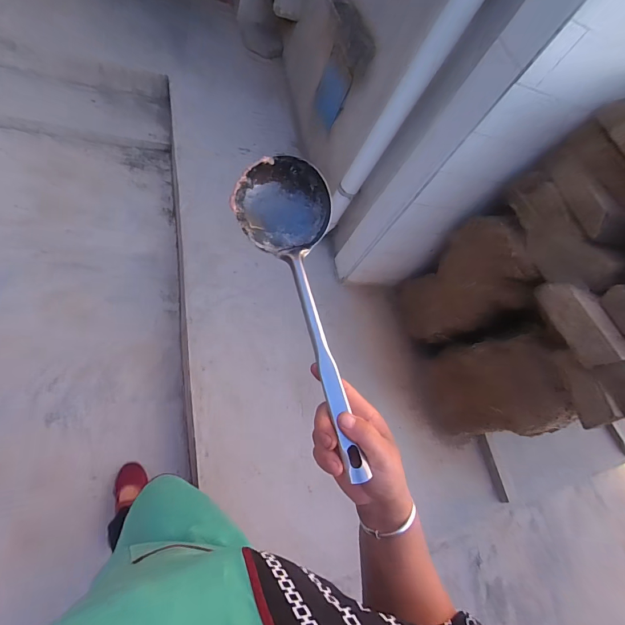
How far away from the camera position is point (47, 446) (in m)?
1.065

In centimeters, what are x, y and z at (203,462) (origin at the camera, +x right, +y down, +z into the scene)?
(-32.3, 44.6, 105.9)

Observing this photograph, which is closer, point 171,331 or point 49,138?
point 171,331

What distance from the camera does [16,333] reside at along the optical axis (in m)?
1.164

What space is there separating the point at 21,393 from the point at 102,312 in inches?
13.54

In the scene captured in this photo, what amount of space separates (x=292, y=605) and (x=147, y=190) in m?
1.721

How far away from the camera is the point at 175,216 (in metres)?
1.565

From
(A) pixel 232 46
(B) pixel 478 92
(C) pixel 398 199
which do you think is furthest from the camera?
(A) pixel 232 46

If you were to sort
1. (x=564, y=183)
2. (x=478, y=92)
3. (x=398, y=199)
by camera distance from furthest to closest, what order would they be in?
(x=398, y=199), (x=564, y=183), (x=478, y=92)

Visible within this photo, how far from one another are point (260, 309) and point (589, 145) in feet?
3.682

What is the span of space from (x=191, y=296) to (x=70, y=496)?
0.693 meters

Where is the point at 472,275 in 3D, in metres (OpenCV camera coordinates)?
(0.582, -0.134, 1.298)

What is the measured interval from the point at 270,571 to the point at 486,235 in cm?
121.4

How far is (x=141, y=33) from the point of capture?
1.780 meters

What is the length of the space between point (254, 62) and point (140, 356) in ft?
5.879

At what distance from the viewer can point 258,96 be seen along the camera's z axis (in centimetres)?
194.1

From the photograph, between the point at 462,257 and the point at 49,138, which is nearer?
the point at 462,257

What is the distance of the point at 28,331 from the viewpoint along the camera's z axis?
46.43 inches

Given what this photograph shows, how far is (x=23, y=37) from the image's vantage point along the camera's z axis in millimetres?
1538

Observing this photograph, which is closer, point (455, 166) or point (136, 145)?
point (455, 166)

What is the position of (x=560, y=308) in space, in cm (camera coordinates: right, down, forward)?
(63.0, -1.1, 90.5)

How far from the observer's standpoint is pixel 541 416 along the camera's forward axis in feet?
3.280

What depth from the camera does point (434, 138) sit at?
1068 mm
